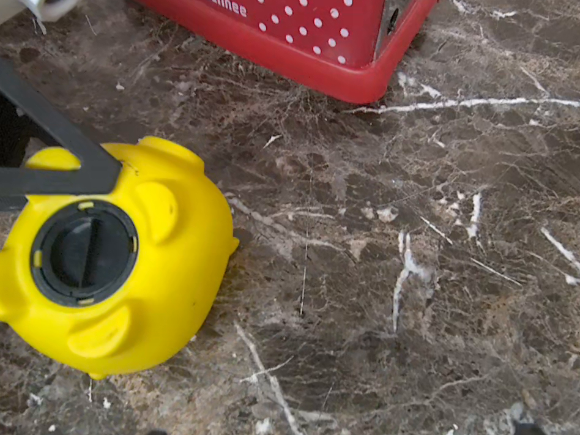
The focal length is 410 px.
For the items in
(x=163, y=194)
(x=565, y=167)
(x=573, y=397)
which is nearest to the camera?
(x=163, y=194)

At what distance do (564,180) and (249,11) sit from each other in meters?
0.290

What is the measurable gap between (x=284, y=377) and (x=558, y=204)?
251 mm

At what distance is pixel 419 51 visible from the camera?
388 millimetres

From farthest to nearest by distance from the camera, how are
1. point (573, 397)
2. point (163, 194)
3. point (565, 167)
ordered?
point (565, 167) → point (573, 397) → point (163, 194)

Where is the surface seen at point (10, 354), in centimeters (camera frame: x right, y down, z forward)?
(-16.7, 7.8, 27.4)

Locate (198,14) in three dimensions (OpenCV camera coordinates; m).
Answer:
(-0.075, -0.160, 0.359)

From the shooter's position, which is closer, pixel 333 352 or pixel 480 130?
pixel 333 352

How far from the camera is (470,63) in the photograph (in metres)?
0.381

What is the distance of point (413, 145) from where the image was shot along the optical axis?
33.9cm

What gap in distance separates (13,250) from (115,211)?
0.147 feet

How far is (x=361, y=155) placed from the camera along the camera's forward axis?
335 mm

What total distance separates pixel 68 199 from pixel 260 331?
0.438 feet

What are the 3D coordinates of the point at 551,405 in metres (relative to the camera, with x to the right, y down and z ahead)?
(0.171, 0.115, 0.248)

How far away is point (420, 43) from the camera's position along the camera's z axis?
0.393 m

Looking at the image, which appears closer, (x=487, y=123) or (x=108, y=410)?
(x=108, y=410)

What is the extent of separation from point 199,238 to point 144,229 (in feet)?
0.091

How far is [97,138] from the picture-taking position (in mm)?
344

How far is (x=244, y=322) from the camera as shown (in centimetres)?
27.8

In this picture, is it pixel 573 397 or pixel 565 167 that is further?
pixel 565 167

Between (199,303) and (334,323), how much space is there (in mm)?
97

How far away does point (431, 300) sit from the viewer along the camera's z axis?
11.06 inches

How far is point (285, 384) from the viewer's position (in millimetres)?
260
